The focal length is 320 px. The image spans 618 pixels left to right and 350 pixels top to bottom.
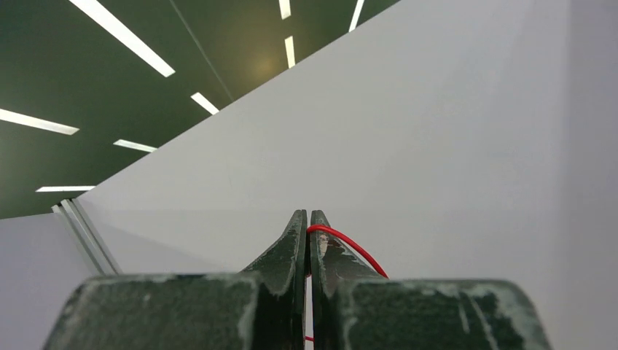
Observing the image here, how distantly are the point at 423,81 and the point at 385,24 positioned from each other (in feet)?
0.464

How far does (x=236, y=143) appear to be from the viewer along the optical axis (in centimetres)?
64.3

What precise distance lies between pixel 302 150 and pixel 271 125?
82 millimetres

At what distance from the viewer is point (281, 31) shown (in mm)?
2518

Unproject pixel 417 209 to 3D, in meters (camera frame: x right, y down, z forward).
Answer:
(0.212, 0.069, 0.648)

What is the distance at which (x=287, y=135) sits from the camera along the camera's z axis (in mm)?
644

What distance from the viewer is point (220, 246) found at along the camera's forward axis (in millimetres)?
642

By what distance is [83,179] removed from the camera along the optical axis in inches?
116.90

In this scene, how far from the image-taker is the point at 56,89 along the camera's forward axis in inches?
71.39

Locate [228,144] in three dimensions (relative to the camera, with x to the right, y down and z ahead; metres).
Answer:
(-0.175, -0.065, 0.643)

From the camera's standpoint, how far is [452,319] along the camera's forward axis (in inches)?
1.20

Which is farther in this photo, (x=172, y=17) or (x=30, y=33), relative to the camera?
(x=172, y=17)

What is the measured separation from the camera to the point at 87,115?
215.6cm

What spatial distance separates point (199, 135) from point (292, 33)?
2.267 metres

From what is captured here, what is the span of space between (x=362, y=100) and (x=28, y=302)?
0.677 m

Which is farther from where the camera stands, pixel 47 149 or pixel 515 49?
pixel 47 149

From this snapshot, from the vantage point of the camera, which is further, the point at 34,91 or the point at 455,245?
the point at 34,91

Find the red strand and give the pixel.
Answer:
[358,249]
